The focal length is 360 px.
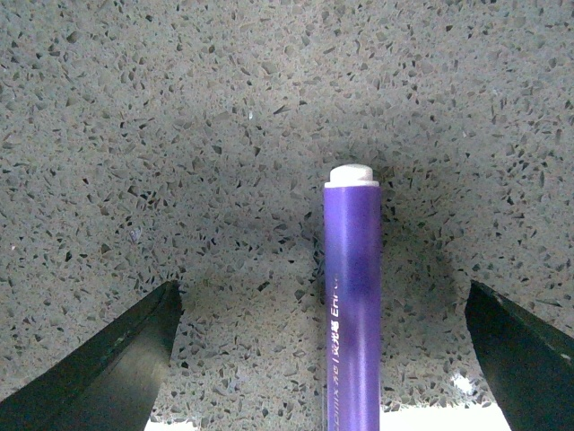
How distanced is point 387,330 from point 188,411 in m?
0.064

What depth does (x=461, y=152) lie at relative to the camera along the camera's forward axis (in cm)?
10.7

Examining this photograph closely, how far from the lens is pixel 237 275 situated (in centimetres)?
10.6

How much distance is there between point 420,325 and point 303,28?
95mm

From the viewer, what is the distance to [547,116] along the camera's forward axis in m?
0.108

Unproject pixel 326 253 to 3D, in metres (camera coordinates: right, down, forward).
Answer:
(0.011, 0.009, 0.100)

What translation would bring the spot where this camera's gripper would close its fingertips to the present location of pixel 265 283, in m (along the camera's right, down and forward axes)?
(-0.015, -0.003, 0.005)

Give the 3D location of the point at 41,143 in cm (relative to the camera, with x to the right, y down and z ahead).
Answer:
(-7.1, -2.3, 10.3)

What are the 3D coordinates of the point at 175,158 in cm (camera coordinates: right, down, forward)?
(-3.2, -1.8, 10.4)

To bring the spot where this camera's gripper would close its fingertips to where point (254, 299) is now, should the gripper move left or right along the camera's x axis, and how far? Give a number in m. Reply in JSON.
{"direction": "left", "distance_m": 0.019}

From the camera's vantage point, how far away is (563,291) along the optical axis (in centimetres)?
10.9

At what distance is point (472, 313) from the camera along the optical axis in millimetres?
102

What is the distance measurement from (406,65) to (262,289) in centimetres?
7.9

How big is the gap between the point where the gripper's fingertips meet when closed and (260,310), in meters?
0.018

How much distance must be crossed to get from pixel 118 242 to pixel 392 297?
0.083 meters

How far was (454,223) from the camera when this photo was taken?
0.352 ft

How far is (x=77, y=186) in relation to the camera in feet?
0.340

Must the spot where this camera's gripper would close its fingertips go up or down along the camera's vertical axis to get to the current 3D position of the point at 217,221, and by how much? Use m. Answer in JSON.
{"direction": "up", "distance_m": 0.021}

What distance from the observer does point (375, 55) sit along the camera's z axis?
0.345ft

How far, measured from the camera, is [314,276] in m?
0.107

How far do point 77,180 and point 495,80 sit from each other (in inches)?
5.02
